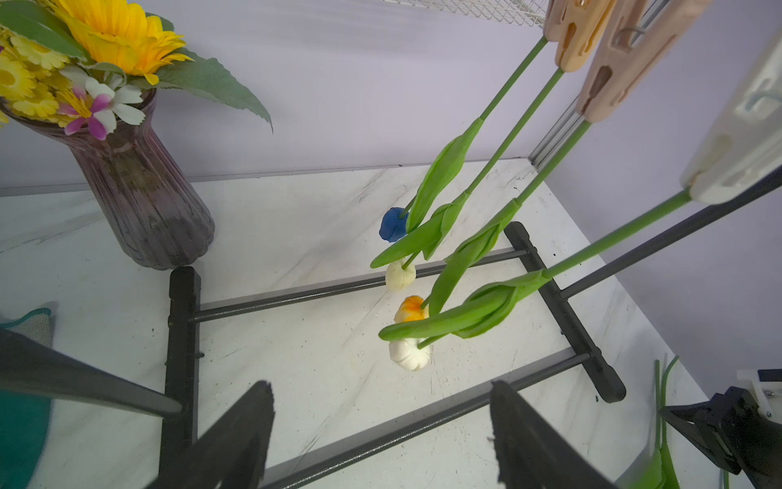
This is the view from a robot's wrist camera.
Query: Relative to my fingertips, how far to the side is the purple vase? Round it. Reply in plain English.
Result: Estimate: 25 centimetres left.
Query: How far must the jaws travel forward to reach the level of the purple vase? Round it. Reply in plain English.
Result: Approximately 22 centimetres.
